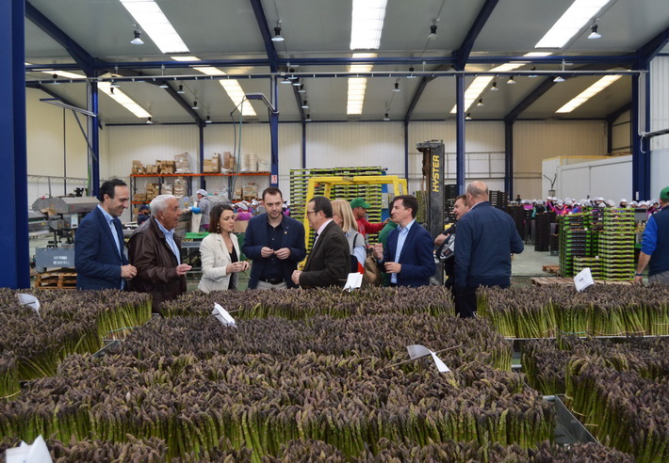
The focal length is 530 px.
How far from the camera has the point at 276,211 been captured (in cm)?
436

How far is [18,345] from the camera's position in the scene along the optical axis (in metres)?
2.10

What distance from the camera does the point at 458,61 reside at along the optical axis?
13.6 meters

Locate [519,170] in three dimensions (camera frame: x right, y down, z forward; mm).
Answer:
(7795, -2559, 22422)

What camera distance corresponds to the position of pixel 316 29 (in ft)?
40.9

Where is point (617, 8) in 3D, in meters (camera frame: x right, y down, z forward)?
(6.14, -4.83, 11.55)

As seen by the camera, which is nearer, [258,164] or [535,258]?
[535,258]

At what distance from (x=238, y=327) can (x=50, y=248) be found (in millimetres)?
6118

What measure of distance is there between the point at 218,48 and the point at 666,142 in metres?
11.9

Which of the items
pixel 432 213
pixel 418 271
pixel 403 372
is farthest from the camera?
pixel 432 213

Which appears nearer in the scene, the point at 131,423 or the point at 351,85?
the point at 131,423

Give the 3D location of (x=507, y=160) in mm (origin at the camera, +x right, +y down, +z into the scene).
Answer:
(7198, -2962, 22172)

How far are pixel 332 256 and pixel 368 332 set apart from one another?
1702 millimetres

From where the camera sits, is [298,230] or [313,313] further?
[298,230]

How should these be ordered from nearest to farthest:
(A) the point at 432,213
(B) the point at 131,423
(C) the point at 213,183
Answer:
(B) the point at 131,423, (A) the point at 432,213, (C) the point at 213,183

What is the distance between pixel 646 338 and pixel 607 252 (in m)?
7.53

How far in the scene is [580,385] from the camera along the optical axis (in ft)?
5.87

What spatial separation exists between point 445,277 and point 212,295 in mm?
5918

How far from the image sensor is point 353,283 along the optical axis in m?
3.16

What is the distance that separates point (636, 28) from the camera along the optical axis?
12.6 metres

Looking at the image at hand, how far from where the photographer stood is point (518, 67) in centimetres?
1634

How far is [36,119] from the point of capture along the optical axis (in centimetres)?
1766

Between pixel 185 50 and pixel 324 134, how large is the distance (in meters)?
9.09
